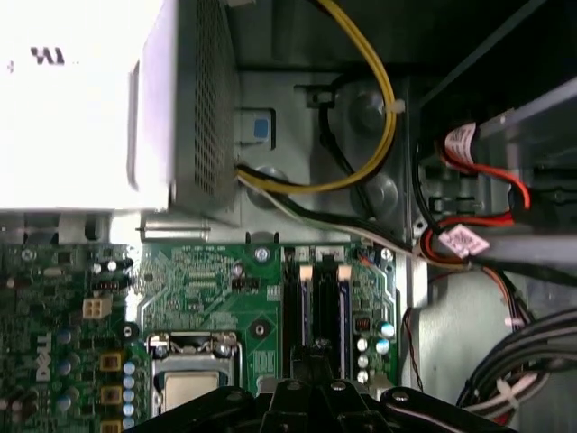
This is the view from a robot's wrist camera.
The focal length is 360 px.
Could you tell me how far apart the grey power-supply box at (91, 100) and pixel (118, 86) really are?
0.2 inches
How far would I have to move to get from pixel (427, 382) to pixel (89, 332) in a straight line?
8.2 inches
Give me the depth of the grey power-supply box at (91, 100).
2.6 inches
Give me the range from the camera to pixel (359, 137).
8.9 inches
